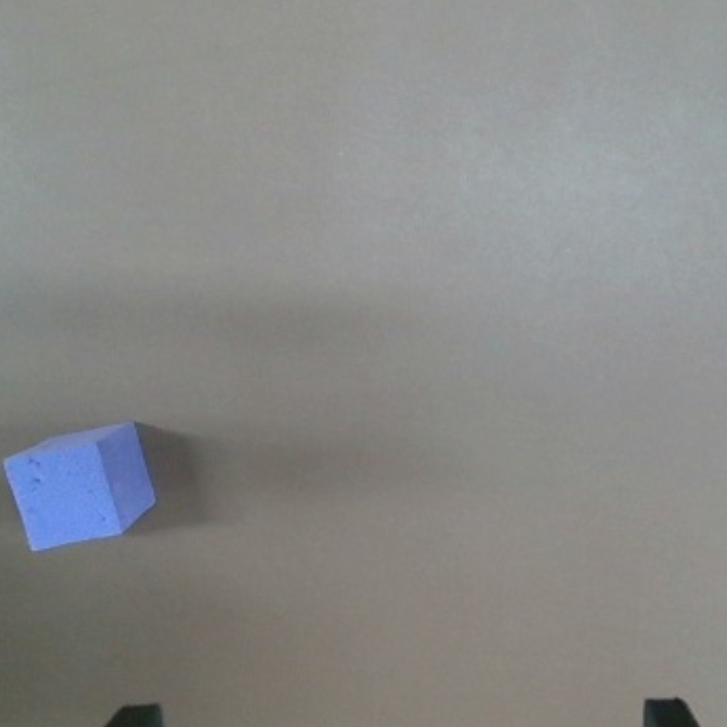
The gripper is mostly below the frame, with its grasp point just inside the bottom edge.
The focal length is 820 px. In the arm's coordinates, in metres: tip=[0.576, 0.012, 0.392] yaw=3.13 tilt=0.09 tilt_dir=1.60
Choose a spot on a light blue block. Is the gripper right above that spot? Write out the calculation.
Light blue block: pixel (80, 484)
Going straight down, the gripper lands at: (437, 387)
Gap right in the picture ≈ -0.215 m
Gap up in the picture ≈ -0.046 m
Picture right, in the arm's axes = (cos(yaw), sin(yaw)) = (cos(3.13), sin(3.13)) = (-1.000, 0.012)
Picture up, in the arm's axes = (-sin(yaw), cos(yaw)) = (-0.012, -1.000)
Move = gap right × picture right + gap up × picture up = -0.215 × (-1.000, 0.012) + (-0.046) × (-0.012, -1.000) = (0.216, 0.043) m
Goal = tip + move = (0.576, 0.012) + (0.216, 0.043) = (0.792, 0.055) m
Length of the move = √(0.216² + 0.043²) = 0.220 m
Lined up (within 0.02 m)? 0.220 ≥ 0.02, so no
